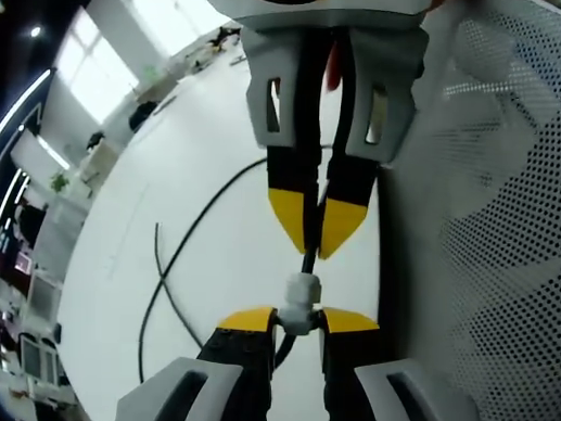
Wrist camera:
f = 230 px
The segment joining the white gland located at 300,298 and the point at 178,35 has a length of 262.5 centimeters.
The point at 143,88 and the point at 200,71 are 160.6 centimeters apart.
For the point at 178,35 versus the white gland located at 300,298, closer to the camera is the white gland located at 300,298.
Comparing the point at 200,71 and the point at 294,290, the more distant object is the point at 200,71.
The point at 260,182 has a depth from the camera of 34.6 centimeters.
